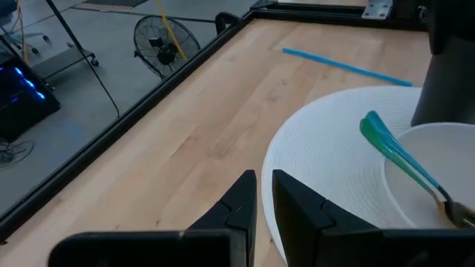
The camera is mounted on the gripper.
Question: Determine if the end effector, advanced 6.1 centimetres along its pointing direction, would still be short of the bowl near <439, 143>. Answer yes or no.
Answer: Yes.

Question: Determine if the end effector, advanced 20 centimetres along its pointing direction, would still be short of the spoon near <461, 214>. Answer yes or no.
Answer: No.

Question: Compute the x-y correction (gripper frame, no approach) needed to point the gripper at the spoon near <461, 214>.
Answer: 0.199 metres to the right; 0.091 metres down.

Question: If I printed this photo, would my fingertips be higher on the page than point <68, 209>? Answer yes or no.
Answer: Yes.

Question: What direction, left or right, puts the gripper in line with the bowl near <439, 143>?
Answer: Right.

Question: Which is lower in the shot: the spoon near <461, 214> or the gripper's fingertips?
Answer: The spoon near <461, 214>.

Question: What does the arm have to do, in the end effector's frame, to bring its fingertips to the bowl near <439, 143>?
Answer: 0.195 metres to the right; 0.035 metres down; 0.132 metres forward.

